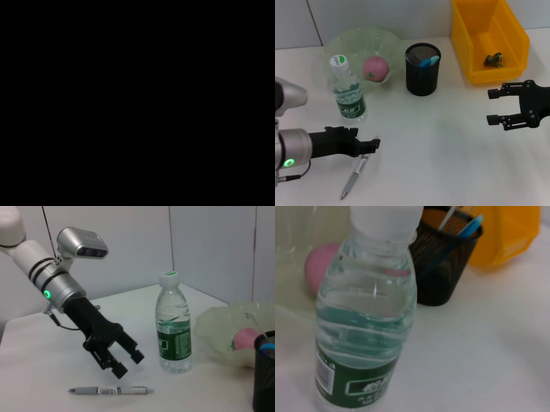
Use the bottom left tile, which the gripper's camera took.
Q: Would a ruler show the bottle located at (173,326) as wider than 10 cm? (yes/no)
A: No.
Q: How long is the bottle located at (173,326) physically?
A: 17.9 cm.
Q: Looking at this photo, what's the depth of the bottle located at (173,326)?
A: 42.8 cm.
